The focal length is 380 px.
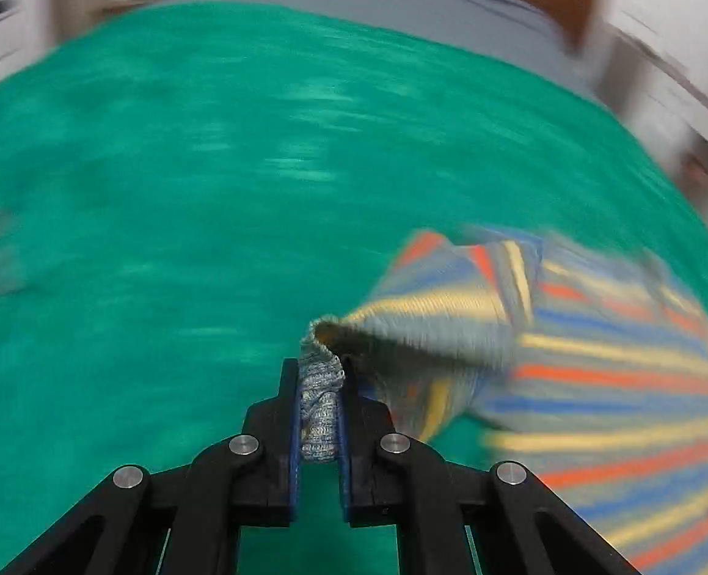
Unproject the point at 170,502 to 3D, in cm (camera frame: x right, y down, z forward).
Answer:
(-3.5, 4.3, 5.9)

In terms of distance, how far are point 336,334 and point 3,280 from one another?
10.02 inches

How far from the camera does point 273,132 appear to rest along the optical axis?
0.35 meters

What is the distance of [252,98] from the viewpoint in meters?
0.40

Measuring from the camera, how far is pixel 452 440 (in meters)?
0.20

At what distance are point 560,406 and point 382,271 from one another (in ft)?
0.52

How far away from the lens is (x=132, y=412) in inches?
6.58

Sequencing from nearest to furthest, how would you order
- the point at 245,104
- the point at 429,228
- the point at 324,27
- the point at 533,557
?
the point at 533,557 → the point at 429,228 → the point at 245,104 → the point at 324,27

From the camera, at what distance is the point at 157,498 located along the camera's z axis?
60mm

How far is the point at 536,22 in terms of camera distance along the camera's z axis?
107.4cm

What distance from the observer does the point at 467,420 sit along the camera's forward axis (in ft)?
0.67

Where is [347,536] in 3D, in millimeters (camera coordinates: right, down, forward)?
(0, 122, 157)

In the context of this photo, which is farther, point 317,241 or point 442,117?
point 442,117

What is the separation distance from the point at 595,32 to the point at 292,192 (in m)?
1.81

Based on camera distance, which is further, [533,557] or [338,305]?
[338,305]

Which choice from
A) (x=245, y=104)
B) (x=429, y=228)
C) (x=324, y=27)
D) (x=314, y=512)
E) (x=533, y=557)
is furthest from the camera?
(x=324, y=27)

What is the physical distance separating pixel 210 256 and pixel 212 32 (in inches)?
23.08

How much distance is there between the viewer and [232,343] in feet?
0.68

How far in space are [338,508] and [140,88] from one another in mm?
496

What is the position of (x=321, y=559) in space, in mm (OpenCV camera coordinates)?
(-12, 131, 147)

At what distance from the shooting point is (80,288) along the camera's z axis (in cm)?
20.0

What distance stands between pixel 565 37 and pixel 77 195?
1.83 meters

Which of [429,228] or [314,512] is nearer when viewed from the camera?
[314,512]
